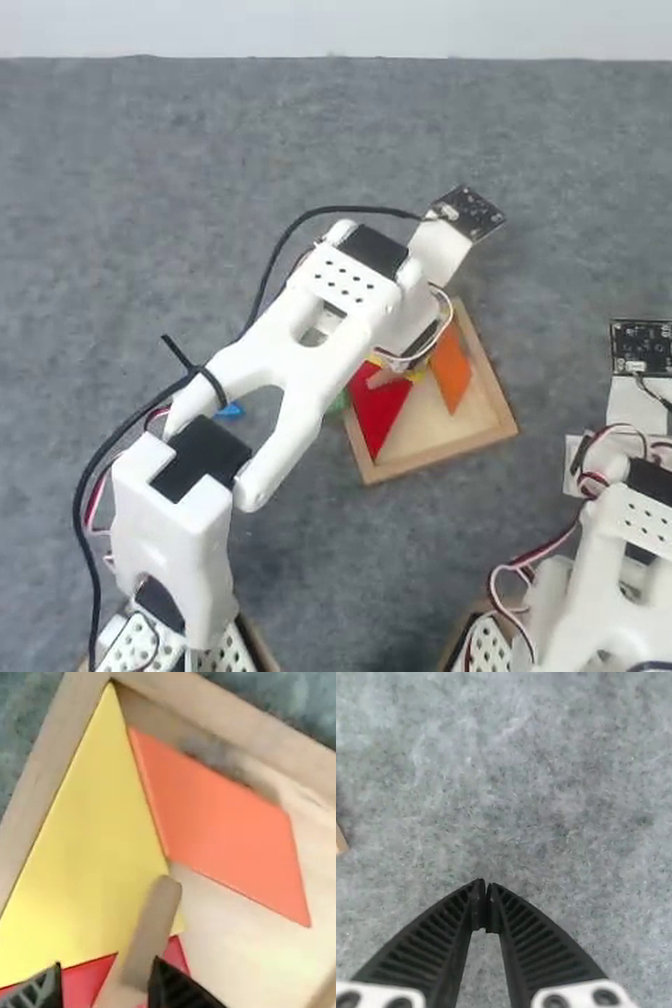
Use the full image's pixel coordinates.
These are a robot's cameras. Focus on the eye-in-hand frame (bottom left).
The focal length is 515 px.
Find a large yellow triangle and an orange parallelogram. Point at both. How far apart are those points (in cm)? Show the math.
Large yellow triangle: at (79, 857), depth ≈ 12.7 cm
Orange parallelogram: at (220, 841), depth ≈ 12.7 cm
Gap in the image plane ≈ 3.5 cm
Depth gap = 12.7 − 12.7 = 0.0 cm
Straight-line distance = √(gap in the image plane² + depth gap²) = √(3.5² + 0.0²) = 3.5 cm
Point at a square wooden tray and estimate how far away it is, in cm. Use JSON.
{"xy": [19, 824], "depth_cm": 12.7}
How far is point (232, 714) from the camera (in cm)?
11.9
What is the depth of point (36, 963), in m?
0.138
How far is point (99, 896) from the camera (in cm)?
13.1
